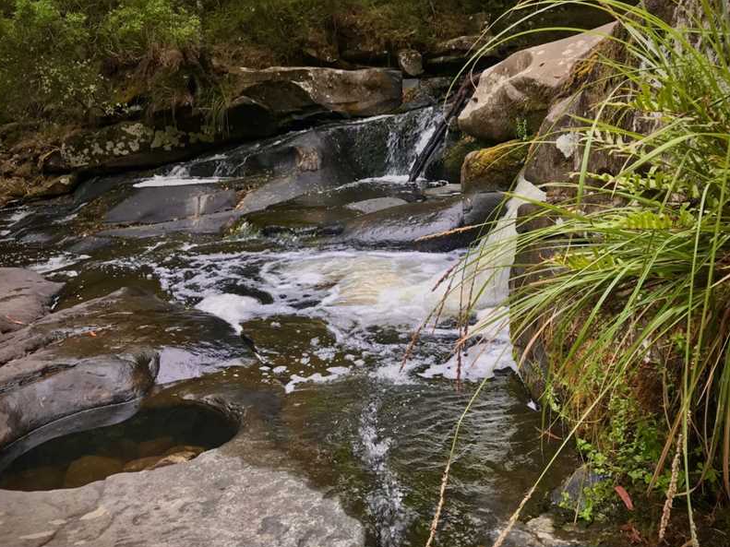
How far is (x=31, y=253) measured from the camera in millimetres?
8474

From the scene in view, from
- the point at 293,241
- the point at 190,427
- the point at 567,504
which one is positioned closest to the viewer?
the point at 567,504

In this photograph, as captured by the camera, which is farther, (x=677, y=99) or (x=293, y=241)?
(x=293, y=241)

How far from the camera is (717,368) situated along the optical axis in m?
1.78

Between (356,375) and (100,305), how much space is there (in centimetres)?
248

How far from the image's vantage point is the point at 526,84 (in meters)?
6.46

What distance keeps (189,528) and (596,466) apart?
149 centimetres

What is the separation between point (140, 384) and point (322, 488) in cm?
178

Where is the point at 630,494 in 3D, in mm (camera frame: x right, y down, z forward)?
(869, 724, 2021)

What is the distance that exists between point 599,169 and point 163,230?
706cm

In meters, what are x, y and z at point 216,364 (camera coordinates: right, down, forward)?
(-0.99, 0.61, 4.17)

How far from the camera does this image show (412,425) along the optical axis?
10.5 ft

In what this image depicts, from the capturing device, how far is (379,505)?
8.25ft

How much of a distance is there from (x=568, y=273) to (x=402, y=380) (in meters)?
1.93

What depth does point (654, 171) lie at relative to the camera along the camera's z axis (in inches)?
79.3

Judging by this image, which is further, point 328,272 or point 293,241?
point 293,241

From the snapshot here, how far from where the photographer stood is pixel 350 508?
2470 mm

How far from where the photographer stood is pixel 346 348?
4437mm

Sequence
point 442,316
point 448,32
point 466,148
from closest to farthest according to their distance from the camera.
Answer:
point 442,316 < point 466,148 < point 448,32

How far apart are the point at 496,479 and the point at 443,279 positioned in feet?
3.96

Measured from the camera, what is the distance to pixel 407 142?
35.2ft

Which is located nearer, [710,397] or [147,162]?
[710,397]

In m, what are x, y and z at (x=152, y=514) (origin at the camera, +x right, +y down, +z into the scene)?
(-0.82, 0.93, 2.42)
